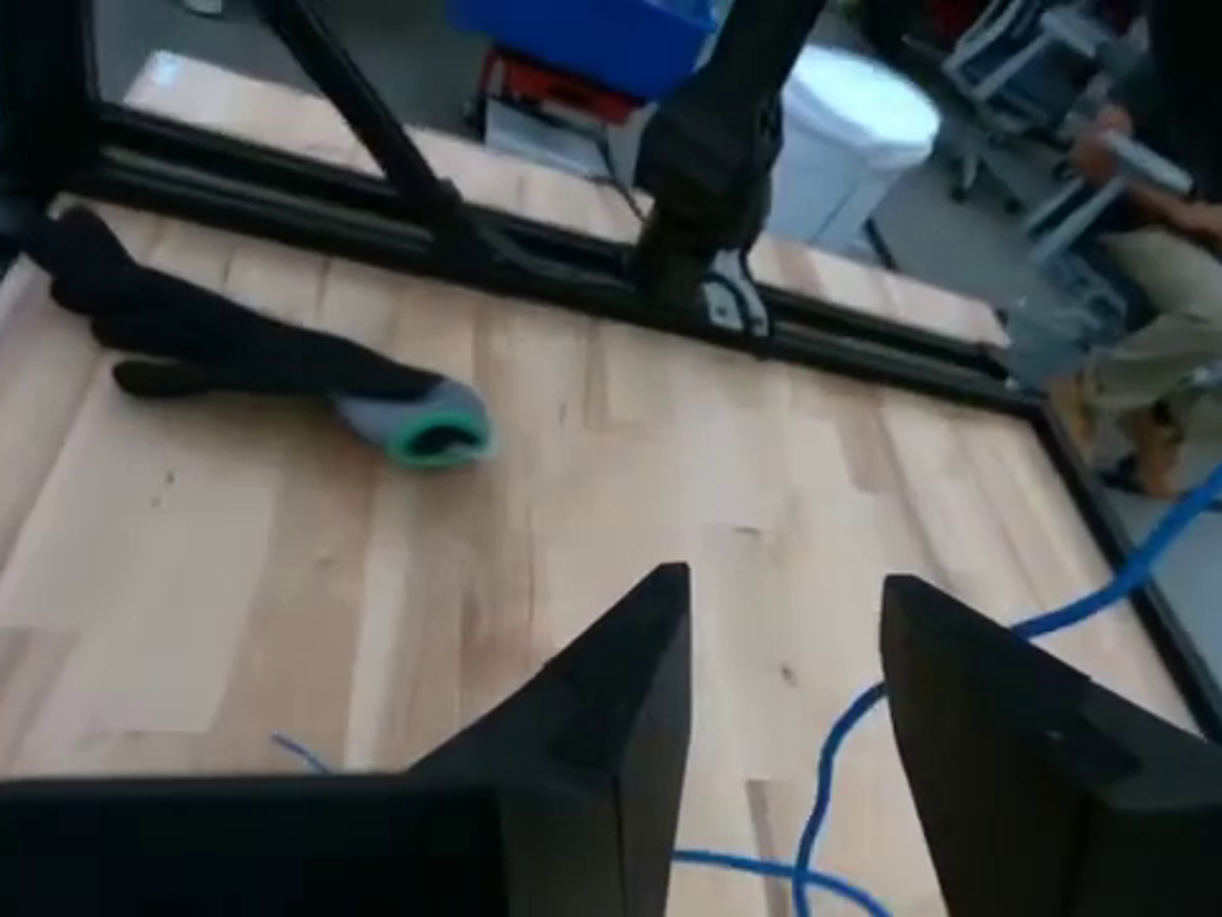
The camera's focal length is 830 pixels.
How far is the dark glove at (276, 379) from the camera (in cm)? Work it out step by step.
True span ≈ 21.0 cm
Opposite edges: (49, 274), (456, 463)
Span in pixels = √((456 - 49)² + (463 - 274)²) = 449 px
Depth = focal length · true span / span in pixels = 830 · 21.0 / 449 = 38.8 cm
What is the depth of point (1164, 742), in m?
0.06
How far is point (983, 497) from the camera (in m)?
0.63
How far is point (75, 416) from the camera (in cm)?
36.9
